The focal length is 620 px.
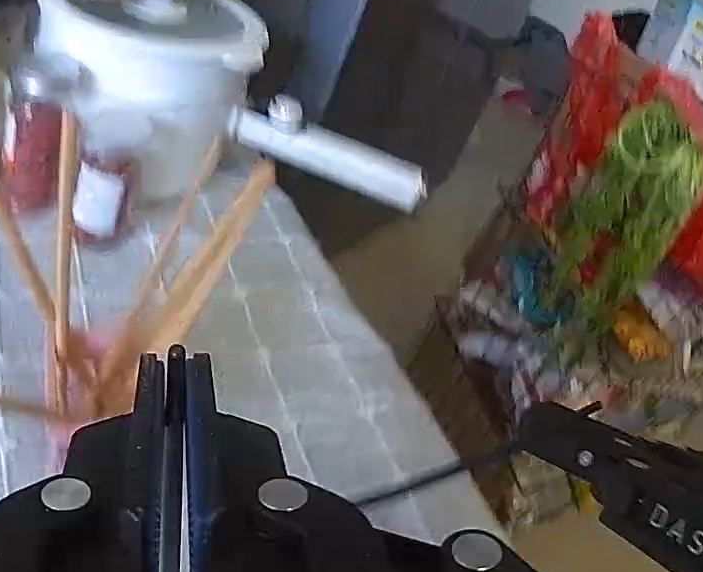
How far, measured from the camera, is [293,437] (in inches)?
18.40

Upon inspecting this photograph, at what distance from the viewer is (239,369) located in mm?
494

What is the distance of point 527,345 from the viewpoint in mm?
696

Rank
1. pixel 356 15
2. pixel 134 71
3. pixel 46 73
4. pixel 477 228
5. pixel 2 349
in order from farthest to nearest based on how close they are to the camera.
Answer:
1. pixel 477 228
2. pixel 356 15
3. pixel 134 71
4. pixel 46 73
5. pixel 2 349

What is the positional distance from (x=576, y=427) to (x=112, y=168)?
40.6 cm

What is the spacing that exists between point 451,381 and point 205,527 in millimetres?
749

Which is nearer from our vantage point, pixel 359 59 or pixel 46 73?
pixel 46 73

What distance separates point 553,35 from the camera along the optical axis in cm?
252.8

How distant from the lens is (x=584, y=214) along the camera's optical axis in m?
0.541

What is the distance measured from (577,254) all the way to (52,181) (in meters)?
0.493

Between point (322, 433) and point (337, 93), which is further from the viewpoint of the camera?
point (337, 93)

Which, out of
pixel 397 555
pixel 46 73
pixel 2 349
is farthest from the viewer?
pixel 46 73

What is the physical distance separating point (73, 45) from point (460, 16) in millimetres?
693

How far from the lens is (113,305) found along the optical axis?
48.6 centimetres

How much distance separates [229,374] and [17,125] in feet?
0.910

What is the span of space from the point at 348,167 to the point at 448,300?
304 mm

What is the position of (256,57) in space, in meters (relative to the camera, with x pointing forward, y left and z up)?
(0.531, 0.080, 0.207)

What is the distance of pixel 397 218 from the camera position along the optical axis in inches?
55.45

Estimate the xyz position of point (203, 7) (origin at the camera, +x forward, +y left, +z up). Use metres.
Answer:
(0.582, 0.144, 0.290)

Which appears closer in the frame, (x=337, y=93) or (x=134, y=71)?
(x=134, y=71)

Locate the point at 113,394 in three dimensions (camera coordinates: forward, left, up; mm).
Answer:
(333, 134, -65)

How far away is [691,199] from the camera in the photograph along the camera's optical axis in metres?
0.469

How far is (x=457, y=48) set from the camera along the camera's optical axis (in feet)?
3.402
